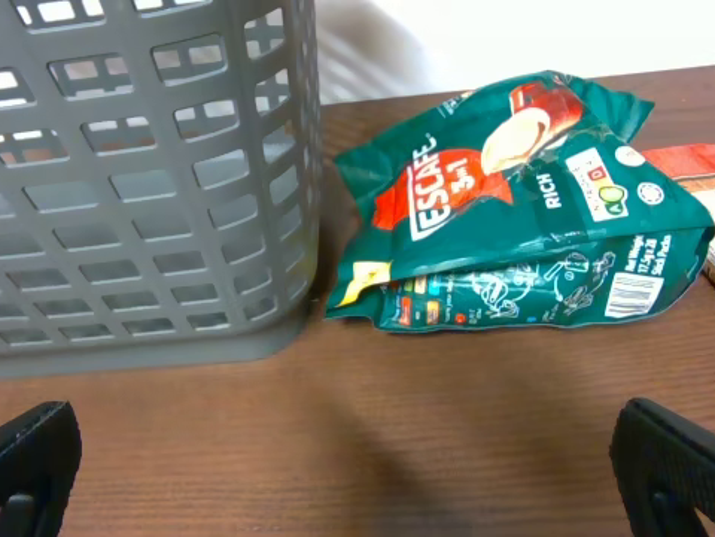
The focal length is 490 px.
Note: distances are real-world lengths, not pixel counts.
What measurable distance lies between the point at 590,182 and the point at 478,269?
0.243 ft

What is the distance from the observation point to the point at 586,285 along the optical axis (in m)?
0.263

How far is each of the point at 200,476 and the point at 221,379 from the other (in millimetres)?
61

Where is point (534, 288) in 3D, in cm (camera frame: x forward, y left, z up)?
(26.5, -9.7, -1.1)

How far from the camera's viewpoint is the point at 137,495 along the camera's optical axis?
0.246 meters

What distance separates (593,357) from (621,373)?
1.7 centimetres

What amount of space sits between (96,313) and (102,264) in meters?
0.035

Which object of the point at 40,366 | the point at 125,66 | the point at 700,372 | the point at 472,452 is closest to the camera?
the point at 125,66

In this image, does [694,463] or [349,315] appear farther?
[349,315]

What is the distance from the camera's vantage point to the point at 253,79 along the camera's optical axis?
17.9 centimetres

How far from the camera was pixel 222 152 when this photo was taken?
190 mm

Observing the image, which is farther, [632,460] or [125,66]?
[125,66]

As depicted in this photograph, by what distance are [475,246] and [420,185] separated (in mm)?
98

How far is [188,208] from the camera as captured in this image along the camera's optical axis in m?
0.204

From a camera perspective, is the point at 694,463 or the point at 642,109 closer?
the point at 694,463

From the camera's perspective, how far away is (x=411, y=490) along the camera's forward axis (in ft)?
0.771

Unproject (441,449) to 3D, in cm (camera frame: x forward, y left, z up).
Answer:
(24.8, -4.3, -9.3)

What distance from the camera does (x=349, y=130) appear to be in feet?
1.768

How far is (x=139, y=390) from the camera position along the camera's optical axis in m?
0.297

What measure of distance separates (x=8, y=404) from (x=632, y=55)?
0.690m

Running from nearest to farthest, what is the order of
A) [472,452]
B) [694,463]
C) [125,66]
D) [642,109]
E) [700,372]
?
1. [694,463]
2. [125,66]
3. [472,452]
4. [700,372]
5. [642,109]

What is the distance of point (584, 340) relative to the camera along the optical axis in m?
0.290

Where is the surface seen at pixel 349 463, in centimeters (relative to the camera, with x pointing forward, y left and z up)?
(24.8, 0.4, -10.0)
